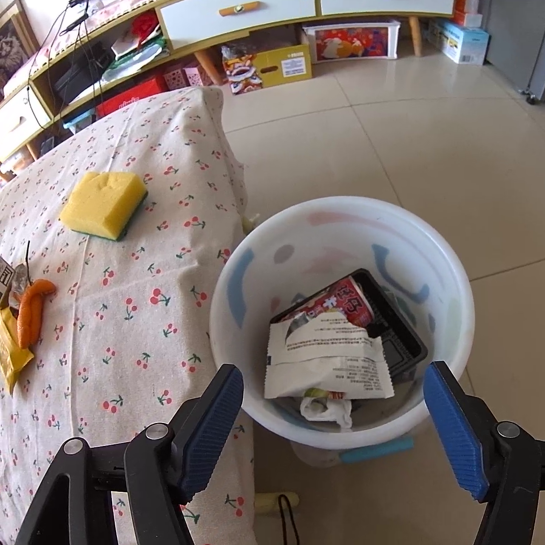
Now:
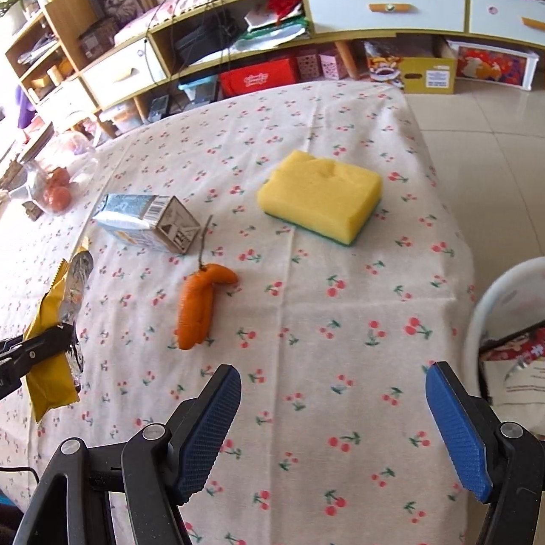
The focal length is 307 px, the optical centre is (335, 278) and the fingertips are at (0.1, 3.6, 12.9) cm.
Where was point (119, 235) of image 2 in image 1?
out of view
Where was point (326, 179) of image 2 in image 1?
[100, 190]
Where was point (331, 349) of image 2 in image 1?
[102, 328]
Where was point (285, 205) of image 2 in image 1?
[73, 220]
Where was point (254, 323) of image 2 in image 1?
[62, 319]
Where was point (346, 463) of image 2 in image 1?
[115, 423]
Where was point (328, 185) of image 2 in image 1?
[100, 194]
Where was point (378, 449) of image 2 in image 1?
[135, 409]
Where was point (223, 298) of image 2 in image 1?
[47, 305]
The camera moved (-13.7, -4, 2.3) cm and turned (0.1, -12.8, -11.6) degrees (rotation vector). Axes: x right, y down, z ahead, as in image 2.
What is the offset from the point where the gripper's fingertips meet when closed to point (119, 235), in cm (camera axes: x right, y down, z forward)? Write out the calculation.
Match in image 1: out of view, so can't triangulate
Depth ~ 25.7 cm
Right of the camera ~ -22.3 cm
Down from the camera ~ -4.4 cm
Offset = (right, down, depth) - fingertips = (-22.3, -4.4, 25.7) - (0.1, 3.6, 12.9) = (-22.4, -8.0, 12.8) cm
Between the fingers? no
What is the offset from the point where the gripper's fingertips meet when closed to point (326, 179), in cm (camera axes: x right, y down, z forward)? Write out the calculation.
Match in image 1: (100, 190)
Lens distortion: too large to triangulate
Depth ~ 22.8 cm
Right of the camera ~ -0.7 cm
Down from the camera ~ -7.6 cm
Offset = (right, down, depth) - fingertips = (-0.7, -7.6, 22.8) - (0.1, 3.6, 12.9) = (-0.8, -11.2, 9.9) cm
Between the fingers? no
